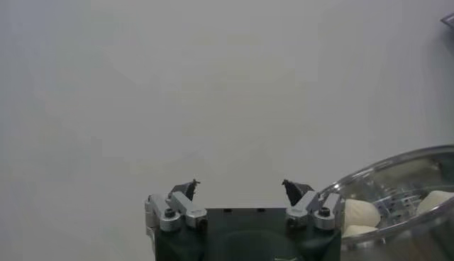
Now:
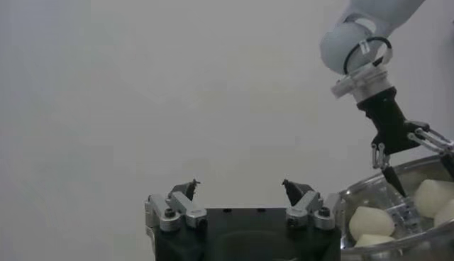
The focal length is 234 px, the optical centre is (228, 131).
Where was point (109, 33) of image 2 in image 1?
[99, 26]
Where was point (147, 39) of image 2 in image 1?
[139, 32]
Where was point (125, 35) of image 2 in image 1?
[116, 27]
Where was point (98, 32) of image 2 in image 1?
[88, 24]
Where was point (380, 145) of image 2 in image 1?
moved
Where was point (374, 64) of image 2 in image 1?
moved
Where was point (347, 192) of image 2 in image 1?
[336, 186]
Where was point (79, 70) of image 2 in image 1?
[69, 63]
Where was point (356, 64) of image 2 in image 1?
moved
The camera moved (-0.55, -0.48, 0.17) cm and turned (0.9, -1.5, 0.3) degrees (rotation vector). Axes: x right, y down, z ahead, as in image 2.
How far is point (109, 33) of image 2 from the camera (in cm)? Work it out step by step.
In image 1: (99, 26)
Lens distortion: small
Without the rotation = (99, 26) rotated by (-0.9, 1.5, -0.3) degrees = (107, 32)
Disparity in x = 107 − 109 = -2 px, too small to triangulate
Depth ≈ 70.5 cm
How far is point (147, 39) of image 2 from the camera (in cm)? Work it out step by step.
In image 1: (139, 32)
Lens distortion: small
Without the rotation = (139, 32) rotated by (-0.9, 1.5, -0.3) degrees = (146, 38)
Disparity in x = 146 − 147 = -1 px, too small to triangulate
Depth ≈ 71.0 cm
